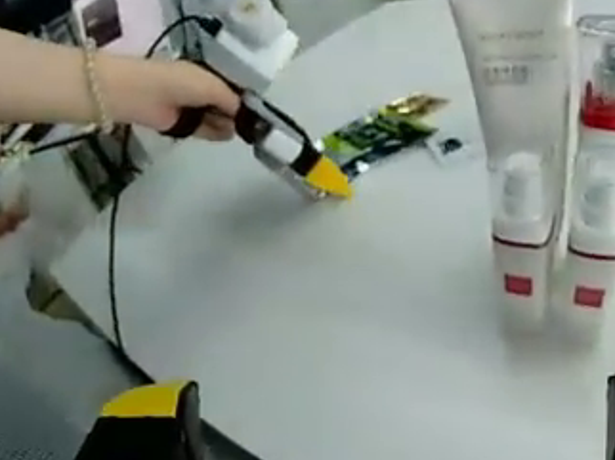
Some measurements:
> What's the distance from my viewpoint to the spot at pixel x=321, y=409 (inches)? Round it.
Around 9 in
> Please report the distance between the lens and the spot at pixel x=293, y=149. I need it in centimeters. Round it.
Around 35 cm
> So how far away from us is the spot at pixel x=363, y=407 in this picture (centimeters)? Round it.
Around 23 cm
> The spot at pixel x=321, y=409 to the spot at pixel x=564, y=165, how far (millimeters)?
Around 203 mm
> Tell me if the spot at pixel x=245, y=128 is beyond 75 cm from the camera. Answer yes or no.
No
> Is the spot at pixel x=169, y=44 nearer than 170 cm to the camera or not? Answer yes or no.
Yes
